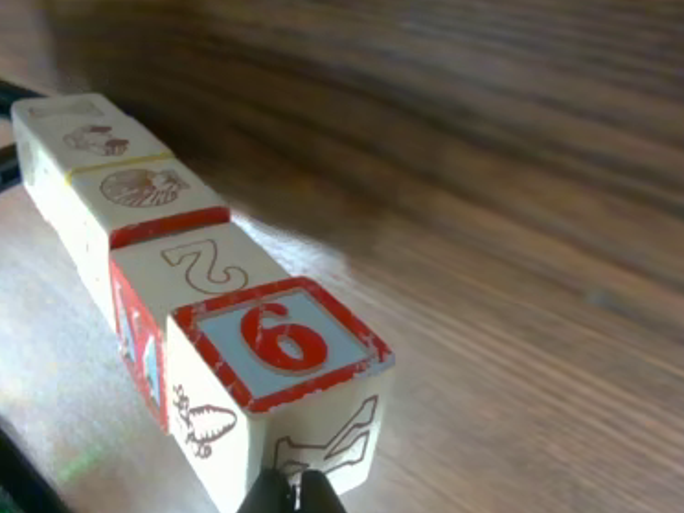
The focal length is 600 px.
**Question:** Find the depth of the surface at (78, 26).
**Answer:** 19.4 cm.

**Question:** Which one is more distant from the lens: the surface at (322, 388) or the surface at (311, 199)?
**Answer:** The surface at (311, 199).

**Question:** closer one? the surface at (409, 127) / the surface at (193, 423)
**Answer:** The surface at (193, 423).

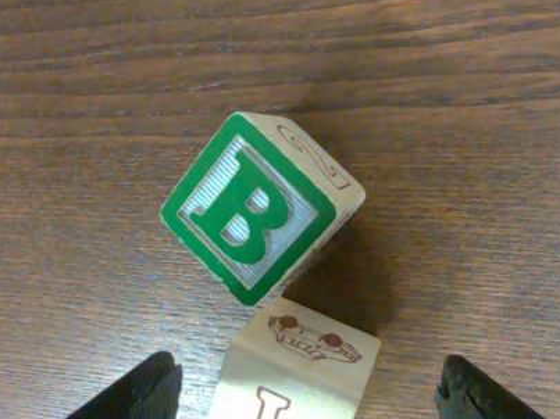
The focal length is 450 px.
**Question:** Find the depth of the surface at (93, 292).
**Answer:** 15.0 cm.

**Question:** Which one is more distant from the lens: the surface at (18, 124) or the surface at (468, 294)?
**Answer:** The surface at (18, 124).

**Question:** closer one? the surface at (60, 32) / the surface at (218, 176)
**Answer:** The surface at (218, 176).

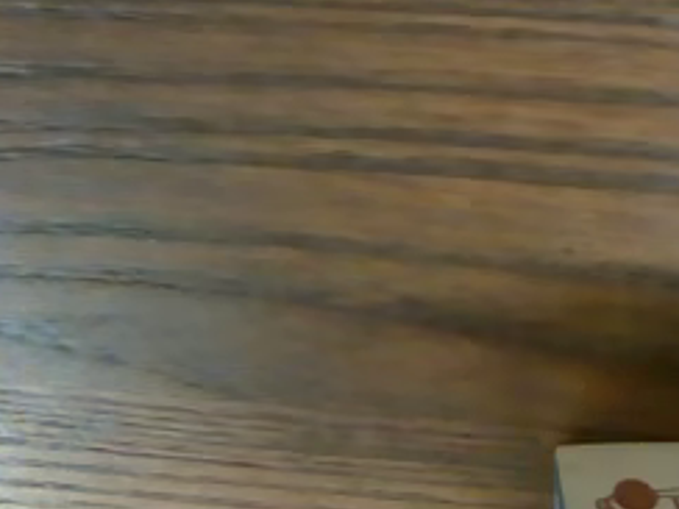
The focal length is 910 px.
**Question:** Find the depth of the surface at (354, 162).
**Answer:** 9.9 cm.

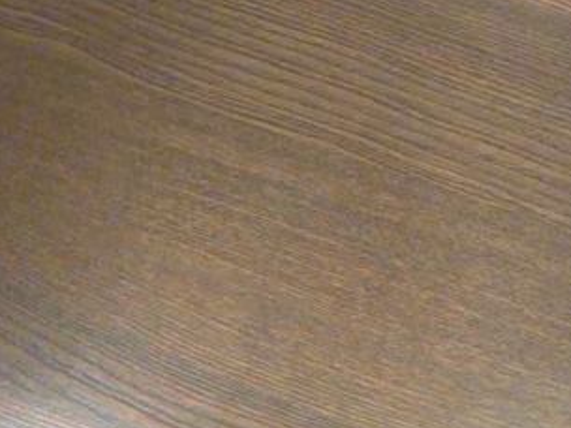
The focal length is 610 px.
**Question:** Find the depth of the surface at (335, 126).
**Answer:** 31.7 cm.

